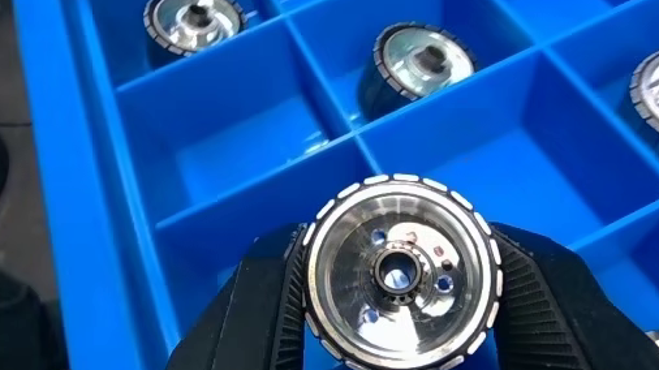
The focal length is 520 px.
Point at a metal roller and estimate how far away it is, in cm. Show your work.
Location: (401, 269)
Endpoints: (304, 282), (501, 272)
Span in the image = √((501 − 304)² + (282 − 272)²) = 197 px
Real span ≈ 3.4 cm
Distance from the camera = focal length × real span / span in the image = 520 × 3.4 / 197 = 9.0 cm
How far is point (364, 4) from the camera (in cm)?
16.2
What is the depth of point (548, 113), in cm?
14.5
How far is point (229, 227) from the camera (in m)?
0.134
